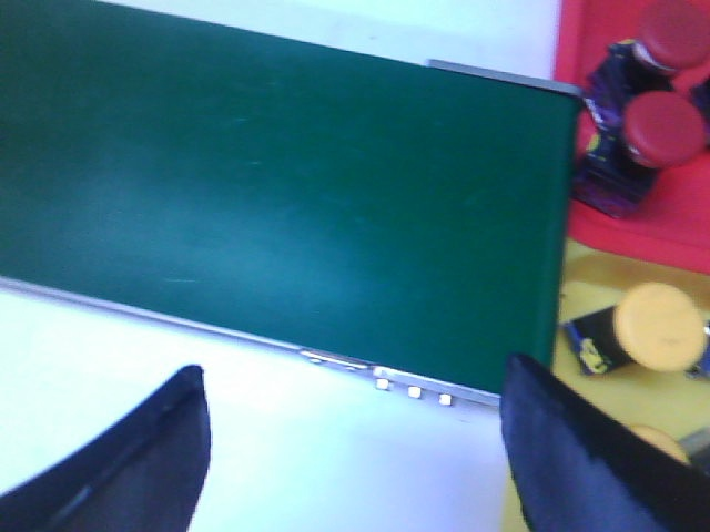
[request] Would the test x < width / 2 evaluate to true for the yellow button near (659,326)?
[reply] no
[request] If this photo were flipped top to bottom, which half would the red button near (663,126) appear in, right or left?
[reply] right
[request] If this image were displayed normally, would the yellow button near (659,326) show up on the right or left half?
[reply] right
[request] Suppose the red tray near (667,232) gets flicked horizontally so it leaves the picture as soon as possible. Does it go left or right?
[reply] right
